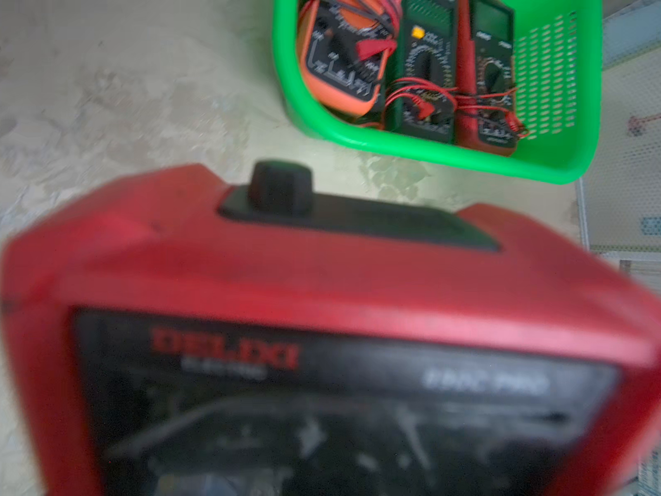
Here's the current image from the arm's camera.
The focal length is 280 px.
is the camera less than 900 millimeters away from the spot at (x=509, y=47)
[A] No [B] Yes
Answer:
[B]
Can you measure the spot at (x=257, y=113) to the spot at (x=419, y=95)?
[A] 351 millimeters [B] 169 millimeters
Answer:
[B]
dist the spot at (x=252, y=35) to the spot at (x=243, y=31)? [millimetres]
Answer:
9 millimeters
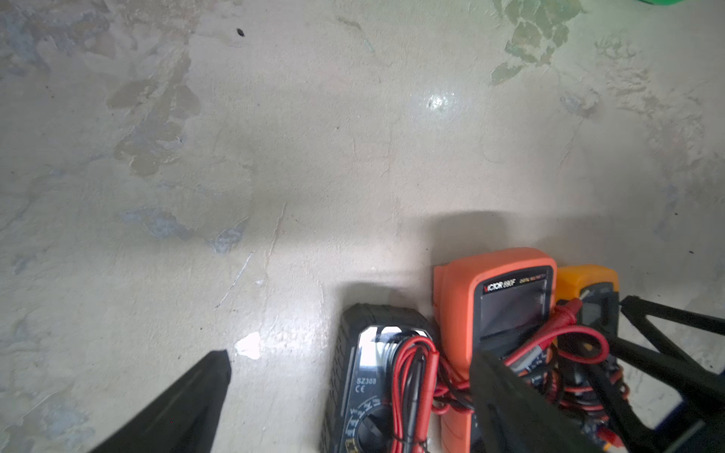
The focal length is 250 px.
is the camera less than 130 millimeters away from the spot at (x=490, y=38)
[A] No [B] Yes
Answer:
[A]
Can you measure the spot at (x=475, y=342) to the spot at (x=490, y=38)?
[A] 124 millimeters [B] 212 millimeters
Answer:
[B]
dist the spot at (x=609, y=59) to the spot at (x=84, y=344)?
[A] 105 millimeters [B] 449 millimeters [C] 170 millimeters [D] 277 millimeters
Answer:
[B]
